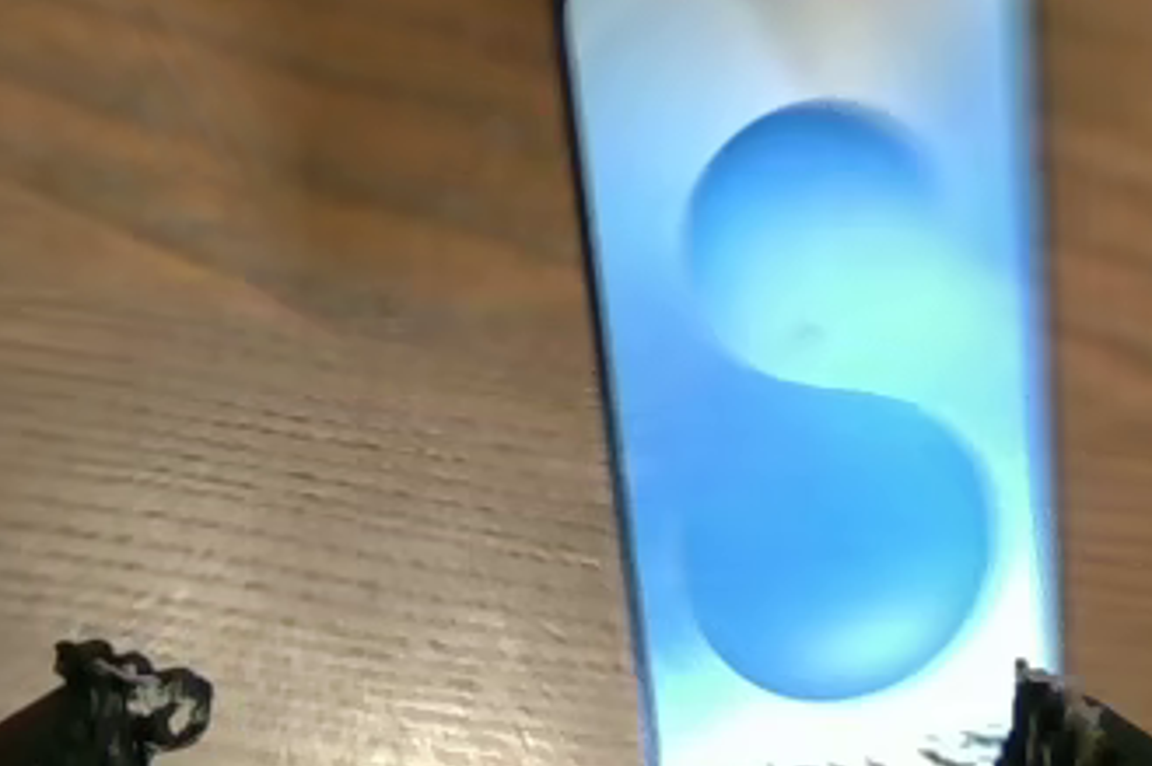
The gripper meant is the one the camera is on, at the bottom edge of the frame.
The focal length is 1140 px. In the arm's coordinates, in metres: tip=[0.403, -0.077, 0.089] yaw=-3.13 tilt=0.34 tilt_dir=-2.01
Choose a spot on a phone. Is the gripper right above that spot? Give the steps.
Phone: pixel (796, 54)
Spot straight below the gripper: (493, 467)
Error right in the image ≈ 0.047 m
Error up in the image ≈ 0.068 m
Image right, in the arm's axes = (cos(yaw), sin(yaw)) = (cos(-3.13), sin(-3.13)) = (-1.000, -0.012)
Image up, in the arm's axes = (-sin(yaw), cos(yaw)) = (0.012, -1.000)
Move = error right · image right + error up · image up = 0.047 · (-1.000, -0.012) + 0.068 · (0.012, -1.000) = (-0.046, -0.069) m
Goal = tip + move = (0.403, -0.077) + (-0.046, -0.069) = (0.357, -0.146) m
Distance to move = √((-0.046)² + (-0.069)²) = 0.083 m
Lined up (within 0.02 m)? 0.083 ≥ 0.02, so no
